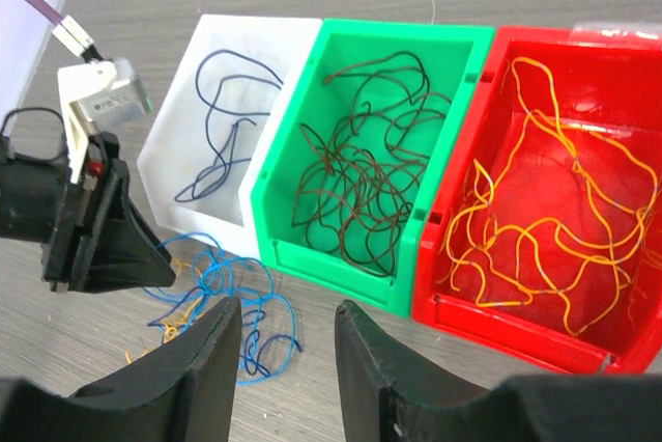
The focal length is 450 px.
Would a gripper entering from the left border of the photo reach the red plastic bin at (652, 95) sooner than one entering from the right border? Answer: no
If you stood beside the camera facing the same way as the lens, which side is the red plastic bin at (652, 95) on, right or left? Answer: right
